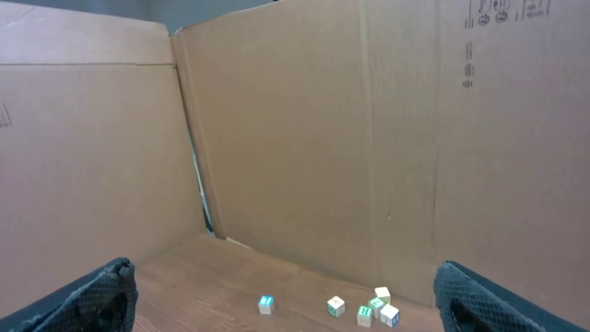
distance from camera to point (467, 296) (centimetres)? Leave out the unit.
7.8
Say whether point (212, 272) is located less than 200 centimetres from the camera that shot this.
yes
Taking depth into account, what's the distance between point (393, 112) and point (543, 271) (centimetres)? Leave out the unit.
40.6
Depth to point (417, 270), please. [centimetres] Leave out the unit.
70.7
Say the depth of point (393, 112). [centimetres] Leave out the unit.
62.4
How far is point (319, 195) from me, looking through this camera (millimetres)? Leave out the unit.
826
